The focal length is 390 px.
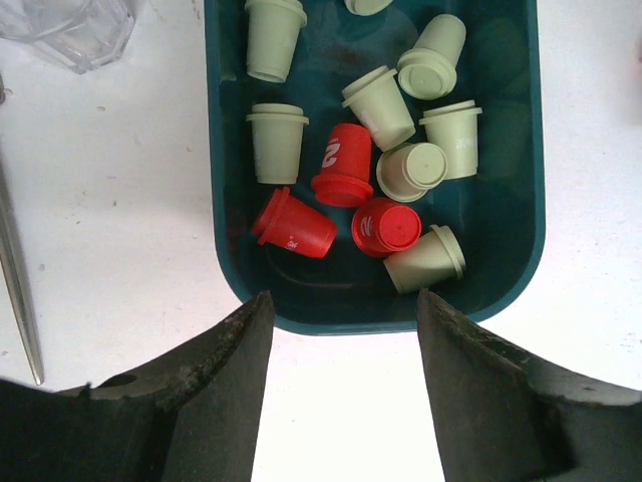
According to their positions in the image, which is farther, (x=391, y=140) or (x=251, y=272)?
(x=391, y=140)

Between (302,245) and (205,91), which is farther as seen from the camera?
(205,91)

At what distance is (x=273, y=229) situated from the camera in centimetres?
22.5

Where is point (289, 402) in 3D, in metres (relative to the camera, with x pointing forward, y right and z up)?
(0.256, -0.021, -0.104)

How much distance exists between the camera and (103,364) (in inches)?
9.81

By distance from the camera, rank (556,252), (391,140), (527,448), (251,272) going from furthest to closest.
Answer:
(556,252)
(391,140)
(251,272)
(527,448)

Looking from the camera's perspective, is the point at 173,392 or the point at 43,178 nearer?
the point at 173,392

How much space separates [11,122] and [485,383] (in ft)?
0.983

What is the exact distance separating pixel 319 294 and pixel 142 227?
12.0cm

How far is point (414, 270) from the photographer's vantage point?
23.2 centimetres

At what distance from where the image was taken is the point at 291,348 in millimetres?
256

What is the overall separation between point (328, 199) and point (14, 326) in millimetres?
213

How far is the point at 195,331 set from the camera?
0.827ft

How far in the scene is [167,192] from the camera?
0.250 m

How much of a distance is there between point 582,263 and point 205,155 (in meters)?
0.265

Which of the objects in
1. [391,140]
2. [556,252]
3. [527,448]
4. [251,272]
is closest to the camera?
[527,448]

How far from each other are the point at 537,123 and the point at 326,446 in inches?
9.08

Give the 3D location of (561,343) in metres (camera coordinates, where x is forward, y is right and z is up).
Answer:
(0.268, 0.165, -0.070)

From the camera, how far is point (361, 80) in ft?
0.731

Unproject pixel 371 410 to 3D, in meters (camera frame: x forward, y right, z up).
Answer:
(0.260, 0.033, -0.111)

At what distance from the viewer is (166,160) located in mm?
250

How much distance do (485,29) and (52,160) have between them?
10.95 inches

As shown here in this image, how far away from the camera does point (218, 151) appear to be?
18.8cm
